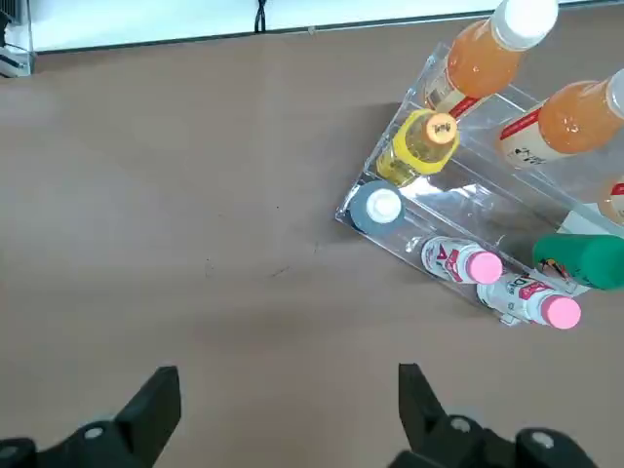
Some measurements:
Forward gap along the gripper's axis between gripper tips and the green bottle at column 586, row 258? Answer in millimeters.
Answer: Around 283 mm to go.
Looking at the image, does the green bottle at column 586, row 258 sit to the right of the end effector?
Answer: Yes
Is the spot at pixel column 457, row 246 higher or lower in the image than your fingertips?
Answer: In the image, the spot at pixel column 457, row 246 appears higher than the fingertips.
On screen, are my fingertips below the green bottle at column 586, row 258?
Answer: Yes.
